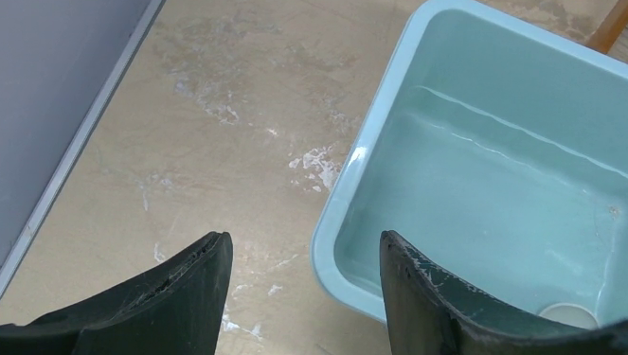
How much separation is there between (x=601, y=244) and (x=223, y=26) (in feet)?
1.41

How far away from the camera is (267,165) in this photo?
1.271ft

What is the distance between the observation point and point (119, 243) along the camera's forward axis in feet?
1.21

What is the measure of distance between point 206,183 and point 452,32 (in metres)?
0.24

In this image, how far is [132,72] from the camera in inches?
15.89

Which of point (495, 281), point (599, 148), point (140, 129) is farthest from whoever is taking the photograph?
point (140, 129)

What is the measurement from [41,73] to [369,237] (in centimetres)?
32.8

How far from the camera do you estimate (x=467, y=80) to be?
329 mm

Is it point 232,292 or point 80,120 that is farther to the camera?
point 80,120

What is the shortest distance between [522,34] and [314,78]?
20.0 centimetres

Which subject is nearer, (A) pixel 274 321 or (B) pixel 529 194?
(A) pixel 274 321

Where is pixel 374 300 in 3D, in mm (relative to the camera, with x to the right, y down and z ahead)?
(33, 67, 222)

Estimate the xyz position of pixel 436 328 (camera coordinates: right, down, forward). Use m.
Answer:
(0.023, 0.028, 0.076)

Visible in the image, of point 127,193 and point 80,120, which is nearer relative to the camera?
point 127,193

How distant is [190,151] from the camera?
388mm

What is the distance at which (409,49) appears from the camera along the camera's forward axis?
256 millimetres

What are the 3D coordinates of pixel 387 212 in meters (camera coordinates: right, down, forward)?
(0.069, 0.032, 0.378)

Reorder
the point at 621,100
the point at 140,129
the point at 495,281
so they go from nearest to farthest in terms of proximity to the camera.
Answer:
the point at 621,100
the point at 495,281
the point at 140,129

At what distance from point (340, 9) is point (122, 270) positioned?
0.33m

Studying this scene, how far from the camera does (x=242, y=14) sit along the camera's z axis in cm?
42.2

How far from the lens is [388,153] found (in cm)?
38.9

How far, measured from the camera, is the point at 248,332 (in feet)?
1.16

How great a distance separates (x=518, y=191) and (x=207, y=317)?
0.35 meters
